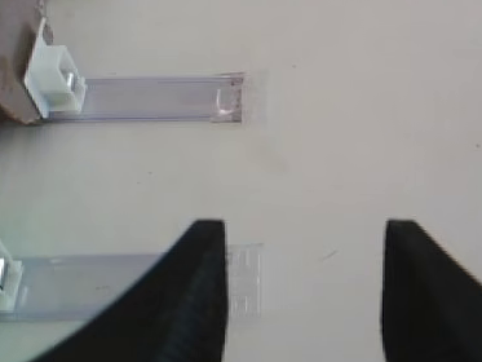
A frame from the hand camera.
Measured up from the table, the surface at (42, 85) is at 1.2 in.
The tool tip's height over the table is 8.0 in.
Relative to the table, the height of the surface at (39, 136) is 0.0 in.
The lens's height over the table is 12.4 in.
